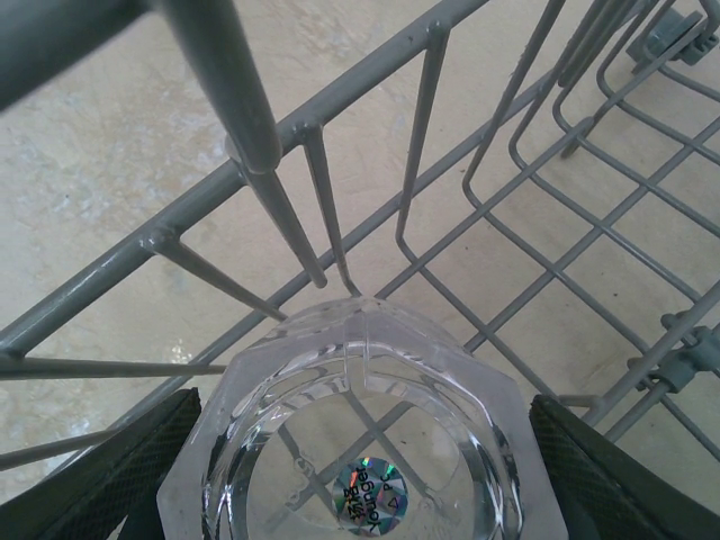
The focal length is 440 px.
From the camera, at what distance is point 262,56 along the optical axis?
0.263m

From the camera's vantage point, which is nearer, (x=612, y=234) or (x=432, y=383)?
(x=432, y=383)

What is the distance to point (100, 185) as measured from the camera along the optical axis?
9.59 inches

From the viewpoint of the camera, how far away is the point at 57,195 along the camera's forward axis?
24.2 centimetres

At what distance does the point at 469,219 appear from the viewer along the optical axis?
9.17 inches

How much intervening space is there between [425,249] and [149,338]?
0.486ft

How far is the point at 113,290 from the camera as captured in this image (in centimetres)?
22.8

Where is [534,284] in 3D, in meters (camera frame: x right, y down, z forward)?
(0.091, 0.009, 0.225)

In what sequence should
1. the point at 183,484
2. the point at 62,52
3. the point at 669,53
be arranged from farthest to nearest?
the point at 669,53
the point at 183,484
the point at 62,52

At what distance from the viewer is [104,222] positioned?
0.238 meters

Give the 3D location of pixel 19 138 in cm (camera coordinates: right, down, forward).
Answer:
(-19.3, -7.3, 25.1)

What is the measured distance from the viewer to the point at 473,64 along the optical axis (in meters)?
0.260

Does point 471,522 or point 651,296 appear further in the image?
point 651,296

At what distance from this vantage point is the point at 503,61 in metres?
0.260

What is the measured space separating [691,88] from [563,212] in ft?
0.363

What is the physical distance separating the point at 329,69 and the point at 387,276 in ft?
0.424

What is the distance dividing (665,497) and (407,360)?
0.142 feet
